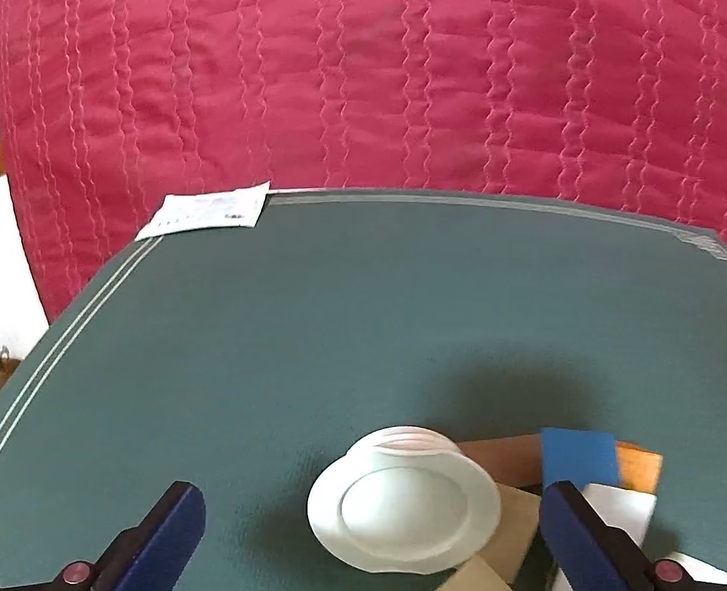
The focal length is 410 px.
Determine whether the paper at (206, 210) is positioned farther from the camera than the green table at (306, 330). Yes
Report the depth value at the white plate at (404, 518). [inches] About 4.7 in from the camera.
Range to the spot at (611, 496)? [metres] I'd estimate 0.111 m.
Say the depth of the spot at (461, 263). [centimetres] The camera is 33.0 cm from the spot at (461, 263).
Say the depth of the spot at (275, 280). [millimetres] Estimated at 316 mm.
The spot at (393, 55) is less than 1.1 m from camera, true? Yes
